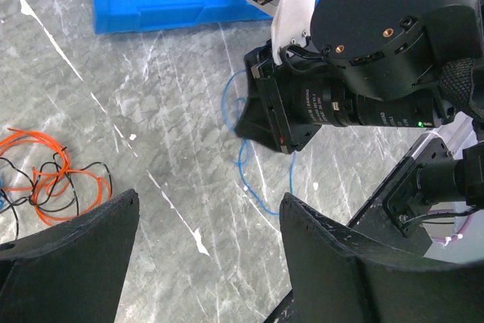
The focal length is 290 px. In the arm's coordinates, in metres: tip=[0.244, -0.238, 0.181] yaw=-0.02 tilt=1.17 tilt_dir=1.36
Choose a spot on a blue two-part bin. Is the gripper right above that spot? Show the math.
Blue two-part bin: pixel (122, 16)
Where the gripper would land: (149, 215)
Error right in the image ≈ -0.050 m
Error up in the image ≈ 0.180 m
Image right, in the arm's axes = (cos(yaw), sin(yaw)) = (cos(-0.02), sin(-0.02)) = (1.000, -0.020)
Image up, in the arm's axes = (-sin(yaw), cos(yaw)) = (0.020, 1.000)
Move = error right × image right + error up × image up = -0.050 × (1.000, -0.020) + 0.180 × (0.020, 1.000) = (-0.046, 0.181) m
Goal = tip + move = (0.244, -0.238) + (-0.046, 0.181) = (0.198, -0.057) m
Length of the move = √((-0.046)² + 0.181²) = 0.187 m
Lined up (within 0.02 m)? 0.187 ≥ 0.02, so no
